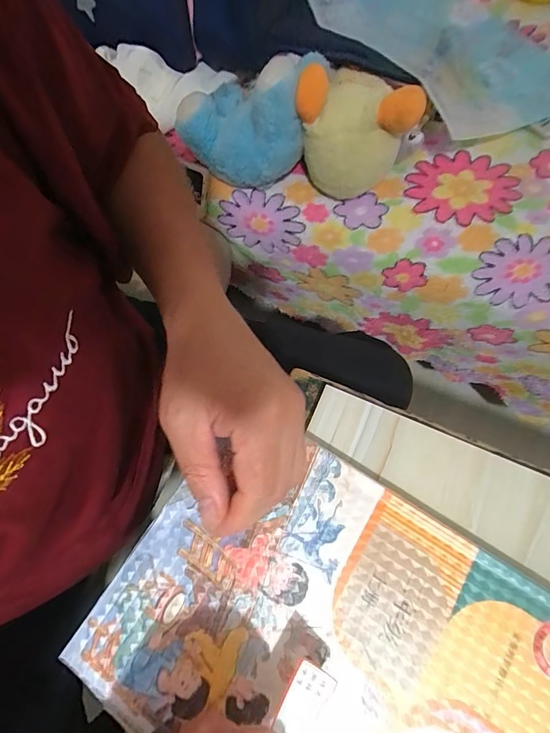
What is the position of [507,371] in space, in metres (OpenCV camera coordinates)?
(0.376, 0.008, 0.643)

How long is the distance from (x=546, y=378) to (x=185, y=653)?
0.626 meters

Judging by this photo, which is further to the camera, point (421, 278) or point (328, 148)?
point (421, 278)

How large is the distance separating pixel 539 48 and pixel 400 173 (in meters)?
0.341

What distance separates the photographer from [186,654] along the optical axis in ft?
0.749

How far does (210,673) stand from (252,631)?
0.031m

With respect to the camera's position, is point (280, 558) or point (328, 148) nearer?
point (280, 558)

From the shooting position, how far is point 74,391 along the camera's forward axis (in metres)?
0.212

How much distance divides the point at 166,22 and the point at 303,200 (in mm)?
312

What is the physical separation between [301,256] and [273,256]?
0.164ft

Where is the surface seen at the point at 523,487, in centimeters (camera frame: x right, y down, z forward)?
(17.0, 8.3, 27.2)

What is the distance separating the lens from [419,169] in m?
0.553

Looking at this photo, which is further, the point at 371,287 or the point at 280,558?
the point at 371,287

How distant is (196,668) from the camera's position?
22.5 cm

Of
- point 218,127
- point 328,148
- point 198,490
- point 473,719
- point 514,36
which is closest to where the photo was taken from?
point 198,490

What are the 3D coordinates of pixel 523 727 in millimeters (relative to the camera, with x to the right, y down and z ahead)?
(132, 192, 211)

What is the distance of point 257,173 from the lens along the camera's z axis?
51.5 centimetres

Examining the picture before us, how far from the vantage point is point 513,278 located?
511 mm

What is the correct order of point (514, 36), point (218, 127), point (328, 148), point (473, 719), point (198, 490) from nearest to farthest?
1. point (198, 490)
2. point (473, 719)
3. point (328, 148)
4. point (218, 127)
5. point (514, 36)

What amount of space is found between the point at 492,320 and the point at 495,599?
40.8cm

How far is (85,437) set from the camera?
240 mm

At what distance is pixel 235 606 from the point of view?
23.6cm

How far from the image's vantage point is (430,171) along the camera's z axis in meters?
0.554
